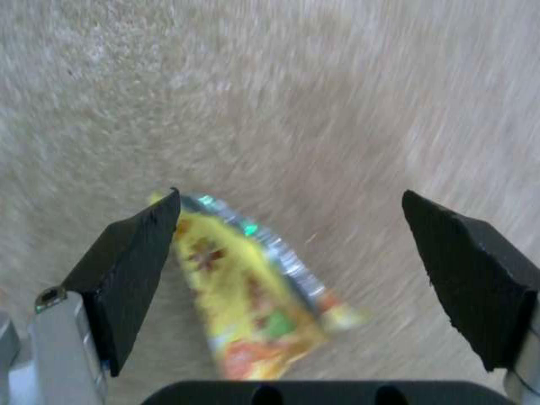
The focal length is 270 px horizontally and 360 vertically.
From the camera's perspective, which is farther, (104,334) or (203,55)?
(203,55)

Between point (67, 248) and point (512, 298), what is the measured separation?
226 mm

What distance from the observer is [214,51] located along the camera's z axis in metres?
0.212

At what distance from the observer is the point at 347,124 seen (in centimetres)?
21.4

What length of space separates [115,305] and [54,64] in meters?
0.192

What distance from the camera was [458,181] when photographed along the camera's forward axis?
0.214 metres

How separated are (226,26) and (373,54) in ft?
0.396

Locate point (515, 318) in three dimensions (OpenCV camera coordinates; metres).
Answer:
(0.065, 0.023, 0.071)

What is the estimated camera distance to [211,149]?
201mm

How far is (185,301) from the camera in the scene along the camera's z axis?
185 millimetres

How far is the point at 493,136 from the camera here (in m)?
0.223

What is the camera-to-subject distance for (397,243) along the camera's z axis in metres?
0.203

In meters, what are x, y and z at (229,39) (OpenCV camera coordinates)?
(-0.032, -0.096, 0.215)

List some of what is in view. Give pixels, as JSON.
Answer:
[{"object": "yellow wrapper", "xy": [253, 287]}]

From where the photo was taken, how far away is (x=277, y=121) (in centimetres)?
20.9

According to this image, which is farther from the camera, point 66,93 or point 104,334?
point 66,93

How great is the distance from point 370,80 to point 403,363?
162 mm
